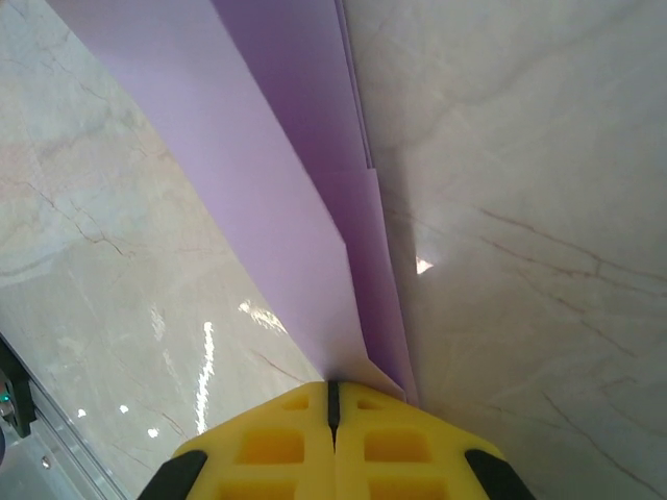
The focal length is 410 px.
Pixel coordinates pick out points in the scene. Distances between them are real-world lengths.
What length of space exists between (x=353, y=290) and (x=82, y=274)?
0.138 m

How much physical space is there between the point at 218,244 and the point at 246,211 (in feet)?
0.056

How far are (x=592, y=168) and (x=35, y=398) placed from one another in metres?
0.355

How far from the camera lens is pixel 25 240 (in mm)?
200

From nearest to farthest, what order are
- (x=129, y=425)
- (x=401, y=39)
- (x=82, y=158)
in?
(x=401, y=39) < (x=82, y=158) < (x=129, y=425)

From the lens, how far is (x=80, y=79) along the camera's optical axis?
0.408 feet

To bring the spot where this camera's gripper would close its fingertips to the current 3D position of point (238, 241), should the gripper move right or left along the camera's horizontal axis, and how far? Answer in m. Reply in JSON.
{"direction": "left", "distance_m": 0.024}

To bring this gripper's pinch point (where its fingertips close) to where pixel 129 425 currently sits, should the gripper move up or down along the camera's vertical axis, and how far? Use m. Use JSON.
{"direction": "down", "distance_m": 0.045}

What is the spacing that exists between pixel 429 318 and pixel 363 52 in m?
0.047

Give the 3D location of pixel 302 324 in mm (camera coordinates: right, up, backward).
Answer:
(-6, -17, -94)

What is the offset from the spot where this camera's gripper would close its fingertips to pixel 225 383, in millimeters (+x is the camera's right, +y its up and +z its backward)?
(-33, -5, -32)

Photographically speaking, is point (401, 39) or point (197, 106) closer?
point (401, 39)

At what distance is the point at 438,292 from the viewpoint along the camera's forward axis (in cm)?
7.2

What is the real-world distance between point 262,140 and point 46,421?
0.308 meters

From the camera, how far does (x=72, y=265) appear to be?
0.172 m

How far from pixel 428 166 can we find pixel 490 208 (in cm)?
1.2

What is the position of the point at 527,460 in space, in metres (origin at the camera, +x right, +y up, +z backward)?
(0.035, -0.037, -0.071)

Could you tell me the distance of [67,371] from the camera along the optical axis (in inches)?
8.69

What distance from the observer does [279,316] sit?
9.9 centimetres

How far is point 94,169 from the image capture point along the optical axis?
0.135 meters

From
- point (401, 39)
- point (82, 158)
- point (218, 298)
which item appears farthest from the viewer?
point (82, 158)

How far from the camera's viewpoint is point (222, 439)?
0.067m

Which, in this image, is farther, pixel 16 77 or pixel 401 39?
pixel 16 77

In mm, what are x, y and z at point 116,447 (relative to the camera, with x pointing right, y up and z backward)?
(-108, -100, -207)

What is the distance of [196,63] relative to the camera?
3.46 inches

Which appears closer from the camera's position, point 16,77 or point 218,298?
point 218,298

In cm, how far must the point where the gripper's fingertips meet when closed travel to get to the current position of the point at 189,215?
6.2
